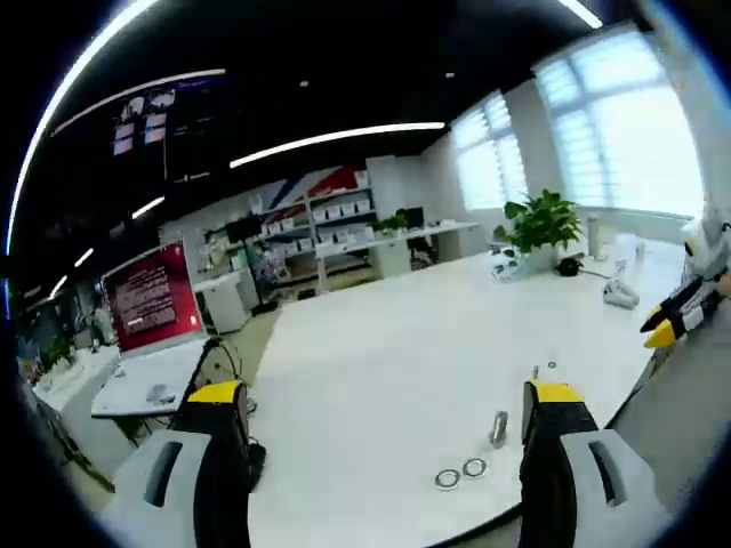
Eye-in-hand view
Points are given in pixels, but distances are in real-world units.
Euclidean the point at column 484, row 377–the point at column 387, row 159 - 6.492 m.
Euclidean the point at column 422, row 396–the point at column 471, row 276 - 0.853 m.
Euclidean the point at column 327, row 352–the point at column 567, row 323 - 0.695 m.
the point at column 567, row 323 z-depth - 0.489 m.
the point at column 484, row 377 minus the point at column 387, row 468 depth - 0.152 m.
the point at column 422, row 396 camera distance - 0.418 m.
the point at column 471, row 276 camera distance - 1.149 m.
